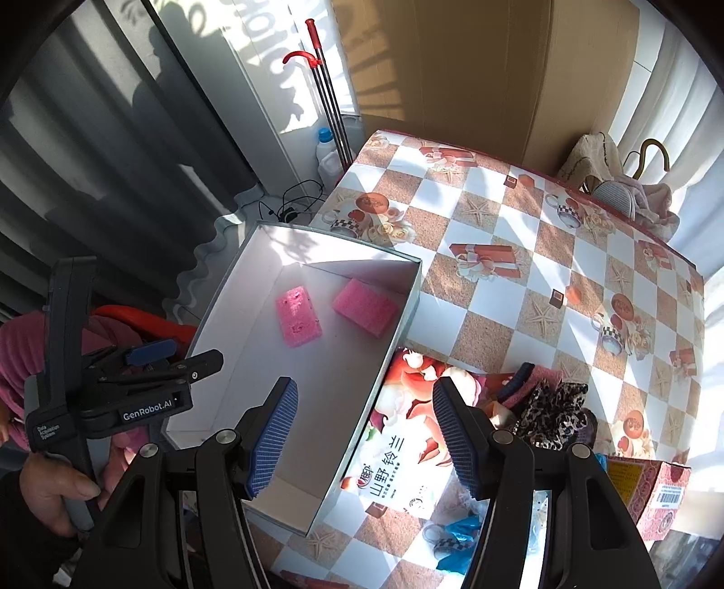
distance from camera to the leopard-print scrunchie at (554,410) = 8 in.
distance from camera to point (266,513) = 8 in.
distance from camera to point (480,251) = 14 in.
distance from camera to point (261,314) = 15 in.
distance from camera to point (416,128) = 27 in.
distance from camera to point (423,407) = 9 in.
